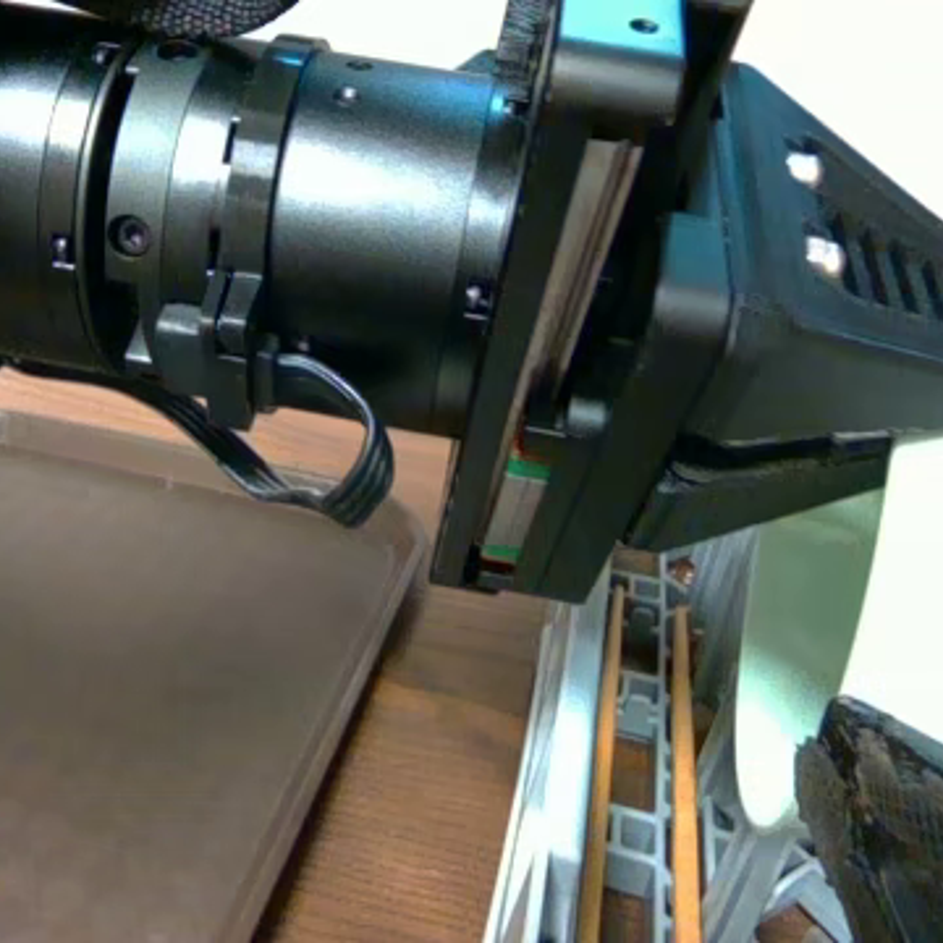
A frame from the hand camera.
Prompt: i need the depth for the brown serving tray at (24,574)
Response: 0.385 m

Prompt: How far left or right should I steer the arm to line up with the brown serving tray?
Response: 0.160 m left

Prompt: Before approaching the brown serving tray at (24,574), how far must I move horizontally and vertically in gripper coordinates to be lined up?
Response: 0.160 m left and 0.133 m down

